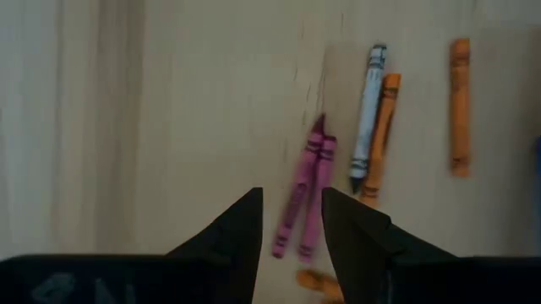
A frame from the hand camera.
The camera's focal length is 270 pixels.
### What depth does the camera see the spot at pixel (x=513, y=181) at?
About 171 mm.

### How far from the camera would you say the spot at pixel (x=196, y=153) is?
168 mm or so.

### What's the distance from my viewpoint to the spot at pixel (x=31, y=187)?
Maybe 169 mm.

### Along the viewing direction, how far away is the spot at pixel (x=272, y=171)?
Depth: 169 mm.

